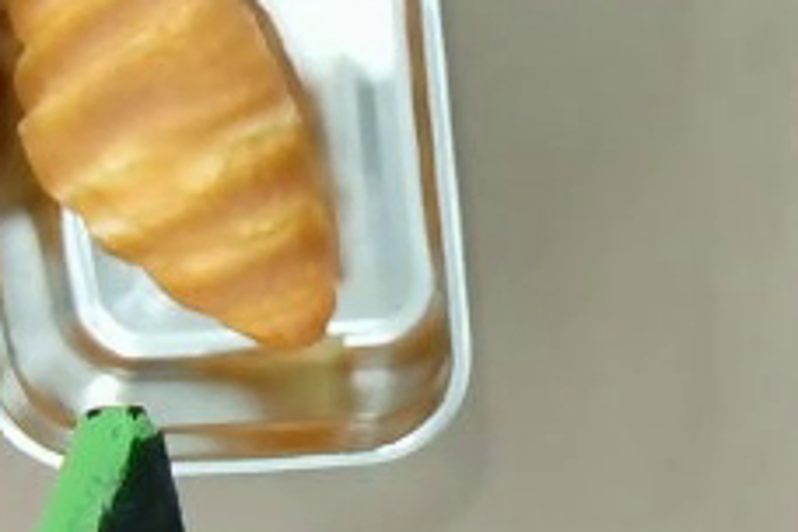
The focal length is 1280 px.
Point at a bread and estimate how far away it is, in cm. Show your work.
Location: (169, 127)
Edges: (31, 166), (278, 42)
Apparent size = √((278 − 31)² + (166 − 42)²) = 276 px
True size ≈ 6.9 cm
Depth = focal length × true size ÷ apparent size = 1280 × 6.9 ÷ 276 = 32.0 cm
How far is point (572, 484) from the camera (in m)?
0.366
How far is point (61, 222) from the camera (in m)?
0.348
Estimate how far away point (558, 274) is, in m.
0.351
